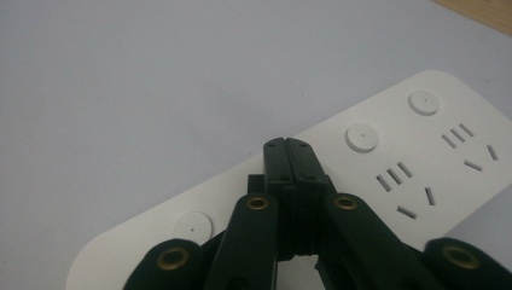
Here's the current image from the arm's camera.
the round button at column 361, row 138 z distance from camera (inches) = 4.7
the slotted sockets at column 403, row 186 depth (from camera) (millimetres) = 111
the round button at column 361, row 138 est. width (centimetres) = 1.5
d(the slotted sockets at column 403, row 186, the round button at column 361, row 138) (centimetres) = 2.7
